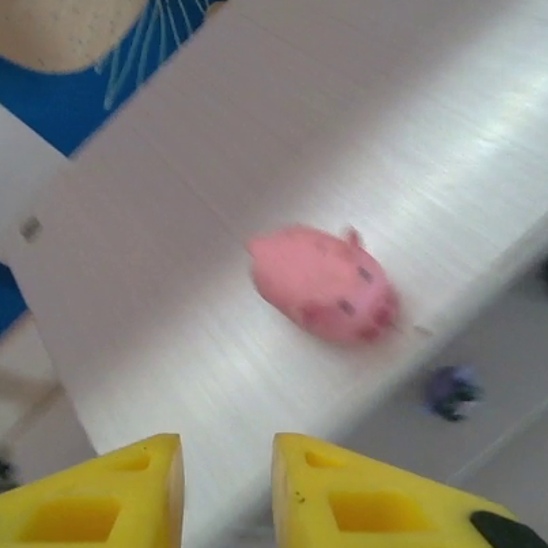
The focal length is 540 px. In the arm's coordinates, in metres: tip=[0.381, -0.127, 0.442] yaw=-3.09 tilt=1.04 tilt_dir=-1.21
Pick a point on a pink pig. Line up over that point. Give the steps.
Pink pig: pixel (321, 279)
Where the gripper would land: (352, 499)
Error right in the picture ≈ 0.005 m, after correcting for the viewing angle (in raw pixels, the point is left of the landing spot)
Error up in the picture ≈ 0.059 m
Picture right, in the arm's axes = (cos(yaw), sin(yaw)) = (cos(-3.09), sin(-3.09)) = (-0.999, -0.052)
Picture up, in the arm's axes = (-sin(yaw), cos(yaw)) = (0.052, -0.999)
Move = error right × picture right + error up × picture up = 0.005 × (-0.999, -0.052) + 0.059 × (0.052, -0.999) = (-0.002, -0.059) m
New position = tip + move = (0.381, -0.127) + (-0.002, -0.059) = (0.379, -0.186) m
Distance to move = √((-0.002)² + (-0.059)²) = 0.059 m
Lined up before the move (within 0.02 m)? 0.059 ≥ 0.02, so no
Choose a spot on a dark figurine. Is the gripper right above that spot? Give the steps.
Dark figurine: pixel (454, 392)
Where the gripper would land: (352, 499)
Error right in the picture ≈ 0.018 m
Error up in the picture ≈ 0.085 m
Picture right, in the arm's axes = (cos(yaw), sin(yaw)) = (cos(-3.09), sin(-3.09)) = (-0.999, -0.052)
Picture up, in the arm's axes = (-sin(yaw), cos(yaw)) = (0.052, -0.999)
Move = error right × picture right + error up × picture up = 0.018 × (-0.999, -0.052) + 0.085 × (0.052, -0.999) = (-0.014, -0.086) m
New position = tip + move = (0.381, -0.127) + (-0.014, -0.086) = (0.367, -0.213) m
Distance to move = √((-0.014)² + (-0.086)²) = 0.087 m
Lined up (within 0.02 m)? 0.087 ≥ 0.02, so no
